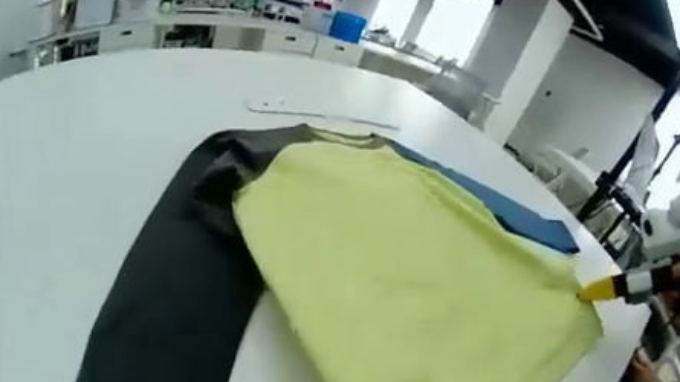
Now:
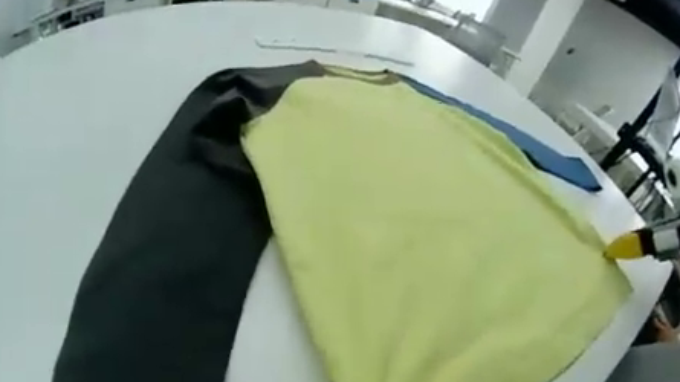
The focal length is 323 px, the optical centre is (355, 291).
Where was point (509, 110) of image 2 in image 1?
[486, 169]
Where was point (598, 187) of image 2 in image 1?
[574, 248]
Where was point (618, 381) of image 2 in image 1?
out of view
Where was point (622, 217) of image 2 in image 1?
[597, 272]
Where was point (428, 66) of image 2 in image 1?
[412, 127]
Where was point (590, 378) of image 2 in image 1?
out of view
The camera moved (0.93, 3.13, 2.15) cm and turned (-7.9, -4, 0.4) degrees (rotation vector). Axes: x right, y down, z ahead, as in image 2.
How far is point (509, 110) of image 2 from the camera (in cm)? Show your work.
Match in image 1: (486, 169)
Lens distortion: too large to triangulate
Estimated depth ≈ 51.7 cm
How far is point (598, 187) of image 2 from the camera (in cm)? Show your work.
Match in image 1: (574, 248)
Lens distortion: too large to triangulate
Estimated depth ≈ 43.7 cm
